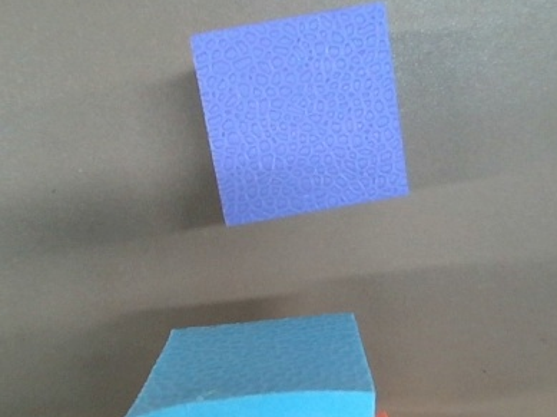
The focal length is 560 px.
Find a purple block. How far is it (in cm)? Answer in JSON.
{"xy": [295, 89], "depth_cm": 16.7}
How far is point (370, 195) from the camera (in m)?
0.18
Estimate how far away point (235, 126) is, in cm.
16.9
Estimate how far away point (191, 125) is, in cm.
22.6
